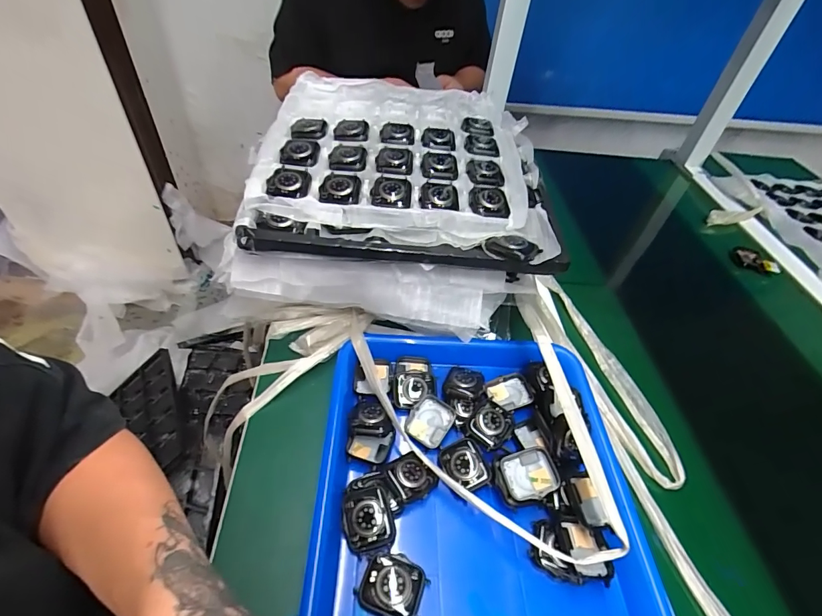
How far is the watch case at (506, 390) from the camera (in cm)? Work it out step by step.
Edges: (488, 398), (527, 383)
Actual span ≈ 4.2 cm
Apparent span = sqrt((527 - 488)^2 + (398 - 383)^2) = 42 px
Focal length ≈ 410 px
Depth = focal length * actual span / apparent span = 410 * 4.2 / 42 = 41.0 cm
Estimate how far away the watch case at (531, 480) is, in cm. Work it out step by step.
Edges: (496, 485), (556, 467)
Actual span ≈ 5.2 cm
Apparent span = sqrt((556 - 496)^2 + (485 - 467)^2) = 63 px
Depth = focal length * actual span / apparent span = 410 * 5.2 / 63 = 33.8 cm
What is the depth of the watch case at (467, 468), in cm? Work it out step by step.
Edges: (452, 443), (475, 490)
Actual span ≈ 4.4 cm
Apparent span = sqrt((475 - 452)^2 + (490 - 443)^2) = 52 px
Depth = focal length * actual span / apparent span = 410 * 4.4 / 52 = 34.7 cm
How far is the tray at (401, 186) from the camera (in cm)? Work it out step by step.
Edges: (233, 225), (562, 252)
Actual span ≈ 38.0 cm
Apparent span = sqrt((562 - 233)^2 + (252 - 225)^2) = 330 px
Depth = focal length * actual span / apparent span = 410 * 38.0 / 330 = 47.2 cm
